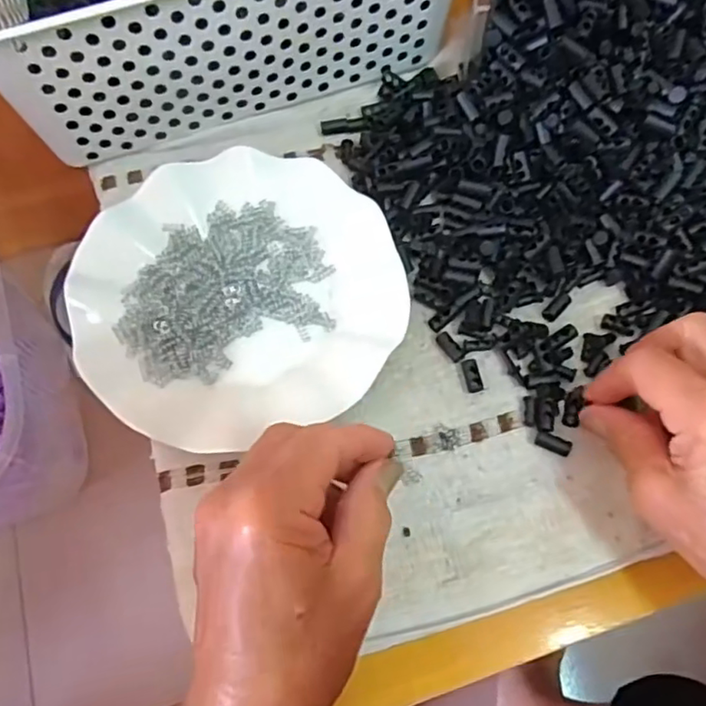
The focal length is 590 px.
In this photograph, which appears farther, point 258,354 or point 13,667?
point 13,667

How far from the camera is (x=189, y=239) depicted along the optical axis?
1.179 feet

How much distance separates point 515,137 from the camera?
0.360 metres

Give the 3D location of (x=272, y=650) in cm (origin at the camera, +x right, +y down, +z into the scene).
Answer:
(-2.7, 9.9, 19.7)

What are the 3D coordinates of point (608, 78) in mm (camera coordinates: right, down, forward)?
(148, -158, 341)

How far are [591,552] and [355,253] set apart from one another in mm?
208

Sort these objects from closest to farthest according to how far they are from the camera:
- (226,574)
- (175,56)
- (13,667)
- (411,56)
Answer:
1. (226,574)
2. (175,56)
3. (411,56)
4. (13,667)

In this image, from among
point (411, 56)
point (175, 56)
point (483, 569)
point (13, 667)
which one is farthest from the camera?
point (13, 667)

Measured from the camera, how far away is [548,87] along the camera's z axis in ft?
1.109

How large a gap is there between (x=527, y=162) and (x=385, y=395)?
16.3 cm

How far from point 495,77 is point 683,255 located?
0.149m

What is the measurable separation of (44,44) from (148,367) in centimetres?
17.2

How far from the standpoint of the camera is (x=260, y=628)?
19.9cm

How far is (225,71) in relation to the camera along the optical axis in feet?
1.162

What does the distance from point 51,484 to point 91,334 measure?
555mm

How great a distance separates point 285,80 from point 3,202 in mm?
782

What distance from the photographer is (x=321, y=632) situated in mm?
204

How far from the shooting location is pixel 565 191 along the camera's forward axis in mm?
358

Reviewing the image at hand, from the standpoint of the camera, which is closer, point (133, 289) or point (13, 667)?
point (133, 289)

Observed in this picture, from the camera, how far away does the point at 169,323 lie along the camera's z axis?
1.104 ft

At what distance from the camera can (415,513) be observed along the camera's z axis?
0.312 m

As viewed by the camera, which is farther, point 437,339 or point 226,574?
point 437,339

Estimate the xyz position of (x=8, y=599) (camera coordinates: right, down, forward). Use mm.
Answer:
(-432, 309, 740)
